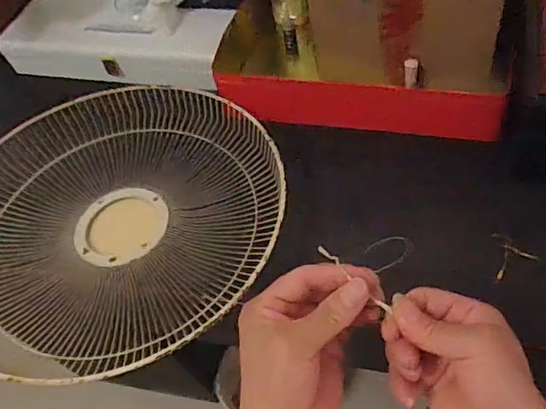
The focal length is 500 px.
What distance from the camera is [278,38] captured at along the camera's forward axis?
950 millimetres

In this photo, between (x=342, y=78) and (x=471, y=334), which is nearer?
(x=471, y=334)

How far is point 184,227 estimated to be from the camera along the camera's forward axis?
0.697 m

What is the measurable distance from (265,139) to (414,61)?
0.797ft

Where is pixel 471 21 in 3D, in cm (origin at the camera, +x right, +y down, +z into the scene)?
(26.4, -24.0, 65.3)

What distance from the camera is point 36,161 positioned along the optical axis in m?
0.801

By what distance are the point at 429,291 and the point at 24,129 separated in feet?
2.263

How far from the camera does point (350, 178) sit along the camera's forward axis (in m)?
0.687

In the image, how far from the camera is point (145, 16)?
89.1 centimetres

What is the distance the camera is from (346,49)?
29.62 inches

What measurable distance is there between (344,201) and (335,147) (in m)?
0.079

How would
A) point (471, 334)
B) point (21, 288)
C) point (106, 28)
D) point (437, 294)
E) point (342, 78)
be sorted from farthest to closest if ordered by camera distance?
1. point (106, 28)
2. point (342, 78)
3. point (21, 288)
4. point (437, 294)
5. point (471, 334)

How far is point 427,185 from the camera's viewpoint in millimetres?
648

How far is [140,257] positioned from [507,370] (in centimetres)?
51.7

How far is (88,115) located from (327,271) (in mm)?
631

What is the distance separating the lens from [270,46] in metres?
0.945

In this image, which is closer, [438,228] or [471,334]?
[471,334]

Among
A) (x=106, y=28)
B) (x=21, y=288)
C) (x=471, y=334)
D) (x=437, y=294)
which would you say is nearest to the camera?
(x=471, y=334)

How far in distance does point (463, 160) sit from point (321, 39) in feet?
0.929

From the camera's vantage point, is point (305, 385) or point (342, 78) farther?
point (342, 78)

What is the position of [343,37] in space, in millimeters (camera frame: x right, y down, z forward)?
(107, -238, 743)

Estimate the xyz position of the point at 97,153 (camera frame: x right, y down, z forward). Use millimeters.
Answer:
(-255, -72, 816)

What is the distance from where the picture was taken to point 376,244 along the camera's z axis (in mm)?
641
